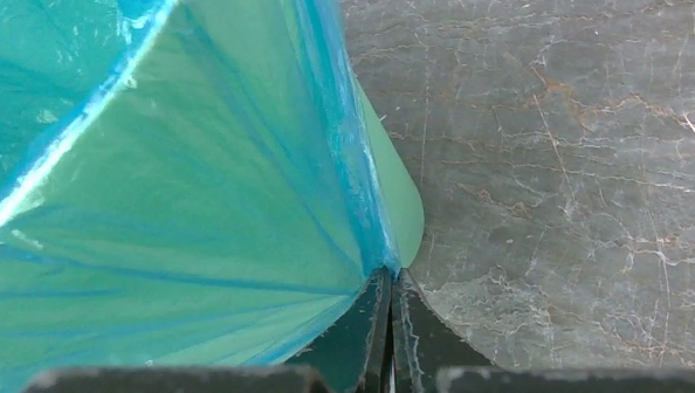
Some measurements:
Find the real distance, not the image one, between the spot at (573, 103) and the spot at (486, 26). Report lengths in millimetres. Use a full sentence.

A straight line from the spot at (573, 103) to the spot at (486, 26) would be 82 millimeters long.

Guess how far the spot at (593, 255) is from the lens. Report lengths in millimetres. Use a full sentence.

The spot at (593, 255) lies at roughly 284 millimeters from the camera.

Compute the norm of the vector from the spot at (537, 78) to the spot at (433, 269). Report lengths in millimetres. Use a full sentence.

As the crow flies, the spot at (537, 78) to the spot at (433, 269) is 142 millimeters.

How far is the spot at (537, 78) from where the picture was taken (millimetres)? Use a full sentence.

The camera sees the spot at (537, 78) at a depth of 324 millimeters.

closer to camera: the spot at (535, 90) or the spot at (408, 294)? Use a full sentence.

In the comparison between the spot at (535, 90) and the spot at (408, 294), the closer to the camera is the spot at (408, 294).

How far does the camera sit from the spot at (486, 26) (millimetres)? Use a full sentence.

In this image, the depth of the spot at (486, 26) is roughly 345 millimeters.

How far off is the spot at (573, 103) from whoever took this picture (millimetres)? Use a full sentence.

From where the picture was taken, the spot at (573, 103) is about 311 millimeters away.

